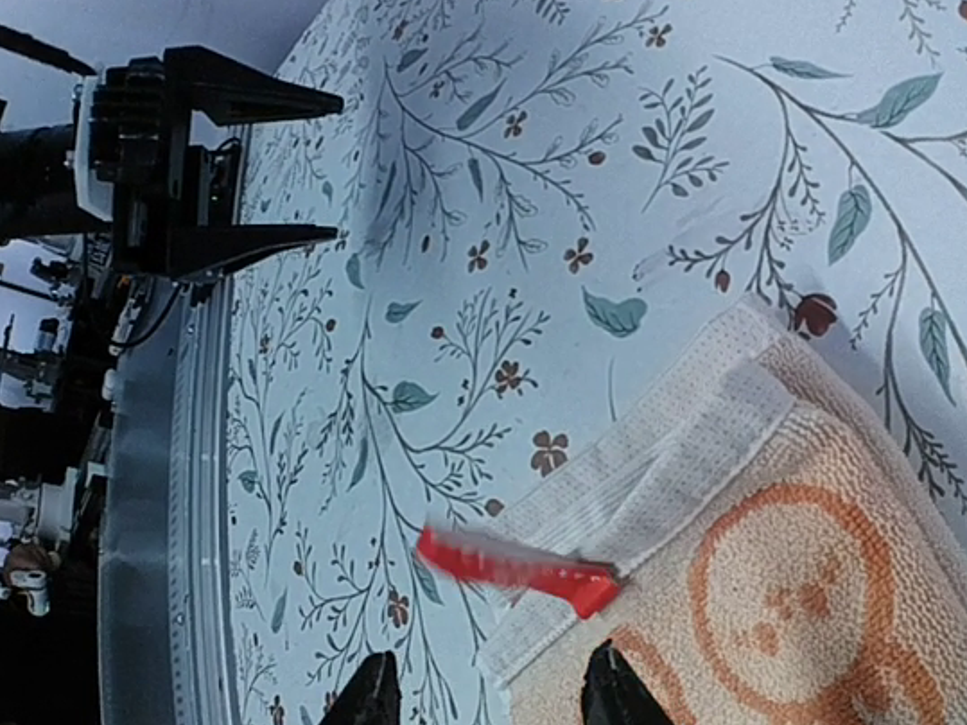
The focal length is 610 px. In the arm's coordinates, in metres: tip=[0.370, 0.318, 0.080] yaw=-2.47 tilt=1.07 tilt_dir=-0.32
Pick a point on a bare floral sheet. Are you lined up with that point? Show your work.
Bare floral sheet: pixel (585, 144)
Spot straight below the gripper: (659, 645)
Gap right in the picture ≈ -0.017 m
Gap up in the picture ≈ 0.171 m
Picture right, in the arm's axes = (cos(yaw), sin(yaw)) = (cos(-2.47), sin(-2.47)) = (-0.783, -0.622)
Picture up, in the arm's axes = (-sin(yaw), cos(yaw)) = (0.622, -0.783)
Move = gap right × picture right + gap up × picture up = -0.017 × (-0.783, -0.622) + 0.171 × (0.622, -0.783) = (0.120, -0.123) m
Target = tip + move = (0.370, 0.318) + (0.120, -0.123) = (0.490, 0.195) m
Distance to move = √(0.120² + (-0.123)²) = 0.172 m
Lined up (within 0.02 m)? 0.172 ≥ 0.02, so no
